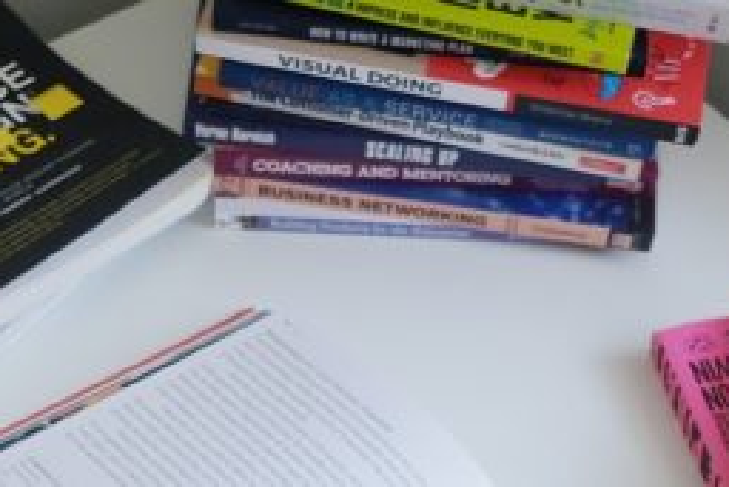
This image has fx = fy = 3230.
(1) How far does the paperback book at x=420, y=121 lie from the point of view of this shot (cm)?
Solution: Depth: 151.9 cm.
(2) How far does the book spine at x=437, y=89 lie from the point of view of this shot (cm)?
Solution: Depth: 149.7 cm.
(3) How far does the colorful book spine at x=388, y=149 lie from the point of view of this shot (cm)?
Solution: Depth: 153.1 cm.
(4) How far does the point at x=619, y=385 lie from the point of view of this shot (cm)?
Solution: Depth: 149.0 cm.
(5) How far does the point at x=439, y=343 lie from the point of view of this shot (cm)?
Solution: Depth: 150.6 cm.
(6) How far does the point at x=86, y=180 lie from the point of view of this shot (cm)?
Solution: Depth: 149.6 cm.
